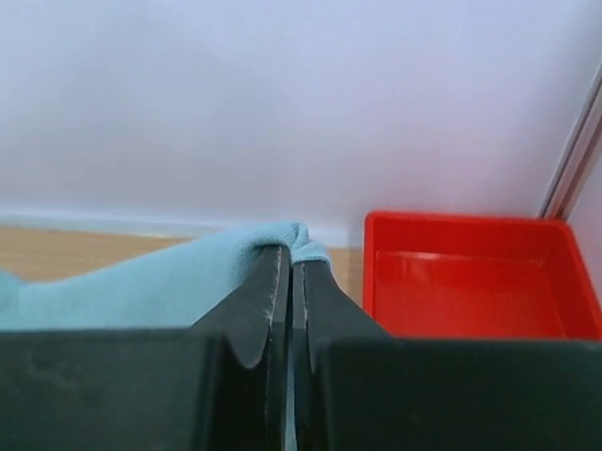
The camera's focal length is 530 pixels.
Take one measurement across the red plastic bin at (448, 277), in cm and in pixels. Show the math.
Actual span ≈ 29.2 cm
Opposite edges: (365, 273), (589, 279)
Span in pixels = √((589 − 365)² + (279 − 273)²) = 224 px
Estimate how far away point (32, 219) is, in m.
0.875
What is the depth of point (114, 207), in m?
0.857
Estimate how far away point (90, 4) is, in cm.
62.7
